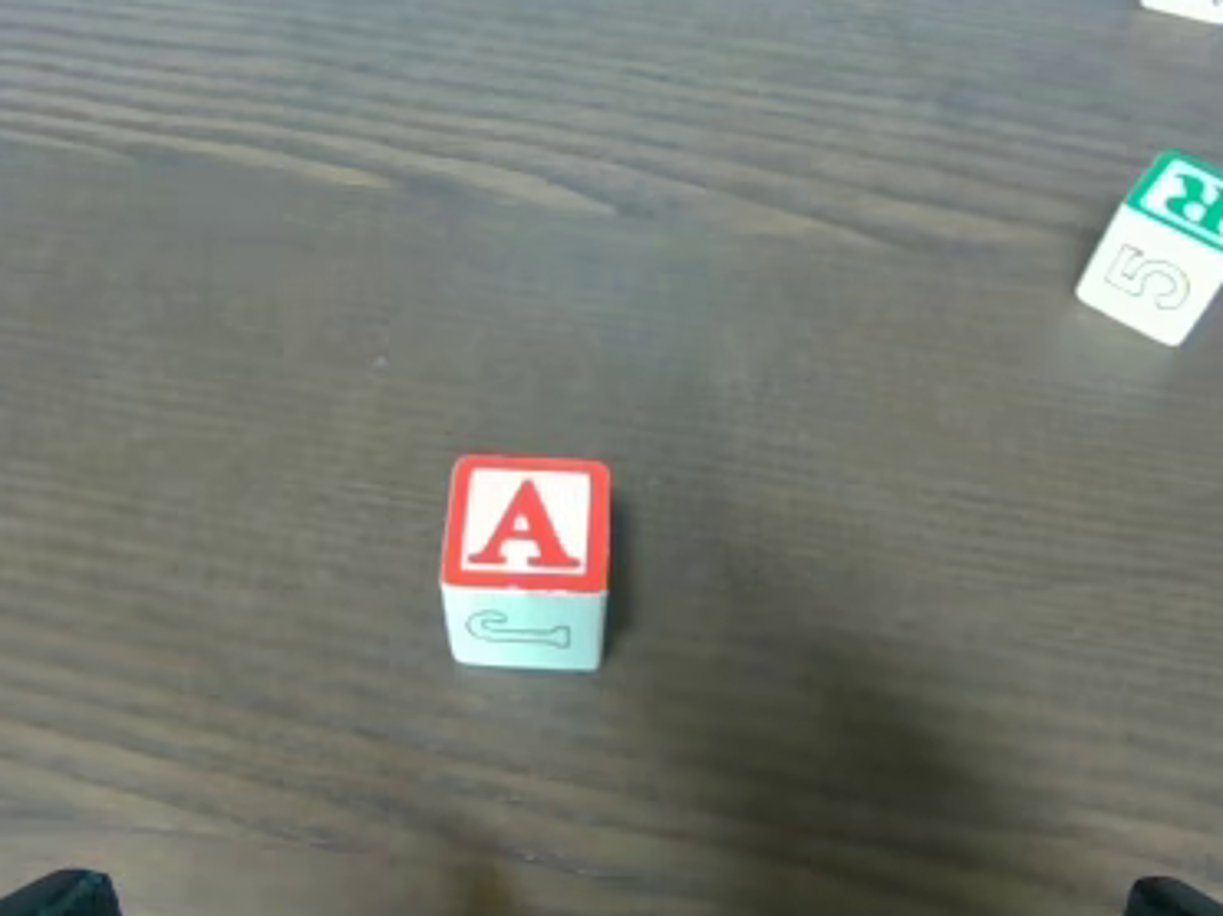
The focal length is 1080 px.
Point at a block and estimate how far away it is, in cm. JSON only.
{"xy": [522, 565], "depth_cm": 19.3}
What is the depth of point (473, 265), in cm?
27.9
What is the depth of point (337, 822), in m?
0.198
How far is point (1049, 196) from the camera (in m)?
0.304
